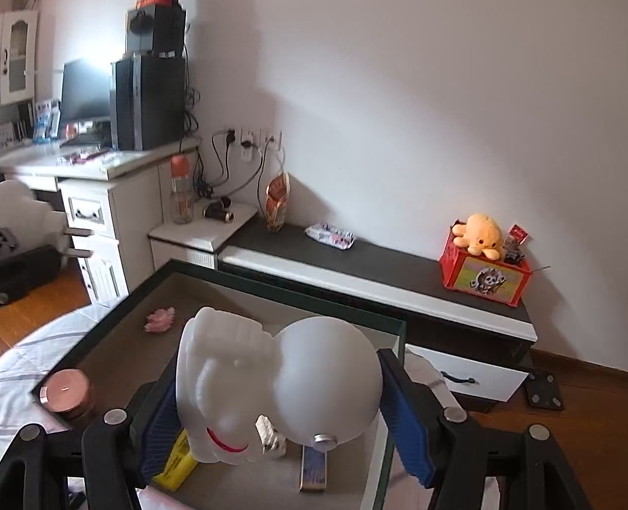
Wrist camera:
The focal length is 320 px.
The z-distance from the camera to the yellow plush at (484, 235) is 38in.
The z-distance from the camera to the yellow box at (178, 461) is 7in.
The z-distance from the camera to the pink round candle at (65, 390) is 7in.
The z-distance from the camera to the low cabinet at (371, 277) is 42in.
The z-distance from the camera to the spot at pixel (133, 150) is 39in.
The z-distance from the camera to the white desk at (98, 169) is 32in.
